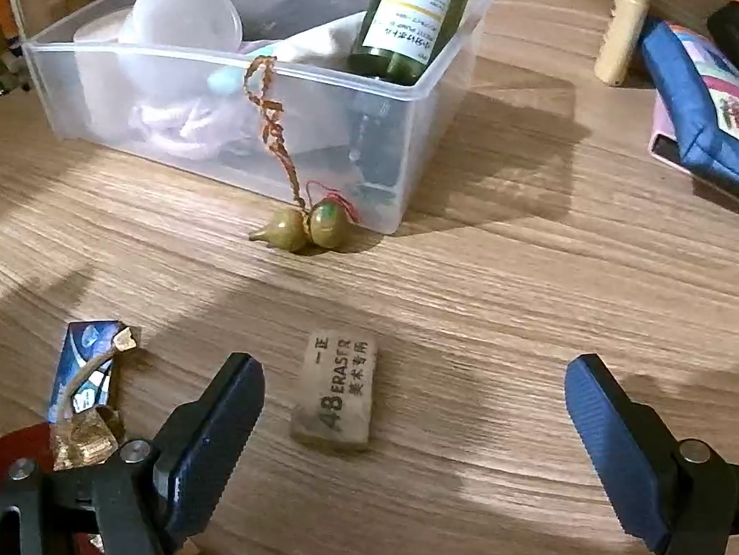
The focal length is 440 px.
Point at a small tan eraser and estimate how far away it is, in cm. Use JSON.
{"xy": [338, 389], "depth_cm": 12.7}
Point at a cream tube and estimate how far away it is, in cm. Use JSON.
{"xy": [622, 24], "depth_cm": 27.0}
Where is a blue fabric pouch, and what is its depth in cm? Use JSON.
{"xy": [727, 121], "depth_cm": 18.4}
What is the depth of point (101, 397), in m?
0.116
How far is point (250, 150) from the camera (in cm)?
17.5
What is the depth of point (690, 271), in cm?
18.6
